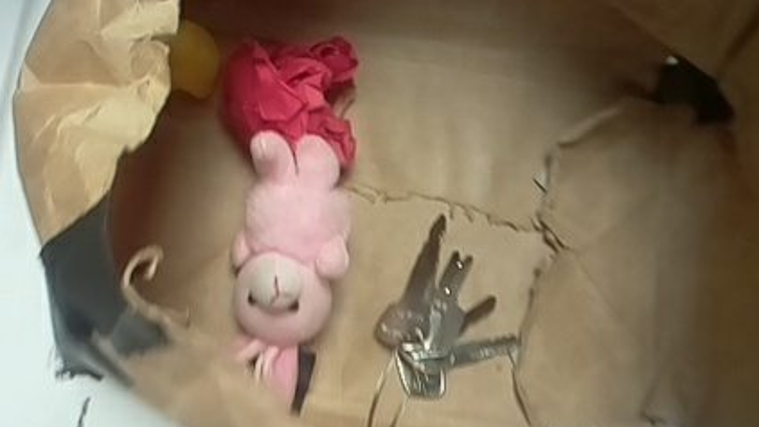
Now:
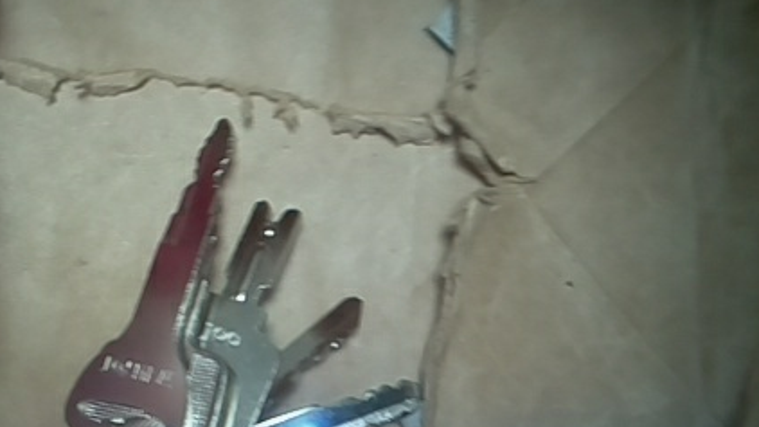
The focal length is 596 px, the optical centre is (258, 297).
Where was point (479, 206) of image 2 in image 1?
[552, 261]
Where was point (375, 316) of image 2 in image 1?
[501, 304]
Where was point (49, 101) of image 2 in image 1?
[372, 202]
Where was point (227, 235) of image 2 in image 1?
[441, 264]
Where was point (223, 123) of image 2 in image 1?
[442, 216]
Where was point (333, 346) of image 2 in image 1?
[483, 316]
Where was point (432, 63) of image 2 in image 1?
[535, 195]
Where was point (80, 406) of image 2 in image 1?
[380, 327]
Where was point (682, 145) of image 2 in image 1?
[653, 239]
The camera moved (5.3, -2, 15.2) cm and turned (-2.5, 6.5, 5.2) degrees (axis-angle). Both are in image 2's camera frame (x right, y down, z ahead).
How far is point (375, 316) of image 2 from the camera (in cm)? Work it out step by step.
Match in image 1: (501, 304)
Lens distortion: small
With the camera's turn undone = (501, 304) rotated by (2.5, -6.5, -5.2) degrees = (424, 260)
Parallax in y = 260 - 316 = -56 px
Pixels from centre = 260 - 297 = -37 px
Depth = (focal length * move down - pixels from centre * move ahead) / parallax = (596 * (-2) - (-37) * 15.2) / (-56) = (-1192 - (-562.4)) / (-56) = -629.6 / (-56) = 11.2 cm
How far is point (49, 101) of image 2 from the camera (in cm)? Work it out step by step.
Match in image 1: (372, 202)
Lens distortion: small
With the camera's turn undone = (372, 202) rotated by (2.5, -6.5, -5.2) degrees = (294, 170)
Parallax in x = 294 - 49 = 245 px
Pixels from centre = 294 - 258 = 36 px
Depth = (focal length * move right - pixels from centre * move ahead) / parallax = (596 * 5.3 - 36 * 15.2) / 245 = (3158.8 - 547.2) / 245 = 2611.6 / 245 = 10.7 cm
